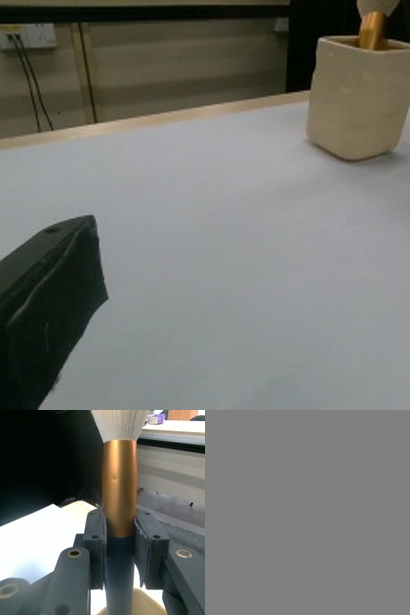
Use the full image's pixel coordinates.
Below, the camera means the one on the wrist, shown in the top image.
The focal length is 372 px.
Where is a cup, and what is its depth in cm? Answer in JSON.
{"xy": [362, 96], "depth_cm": 33.9}
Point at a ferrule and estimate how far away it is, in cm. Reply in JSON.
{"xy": [371, 31], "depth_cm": 33.8}
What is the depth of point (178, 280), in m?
0.229
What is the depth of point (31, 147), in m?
0.377
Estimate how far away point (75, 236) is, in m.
0.081
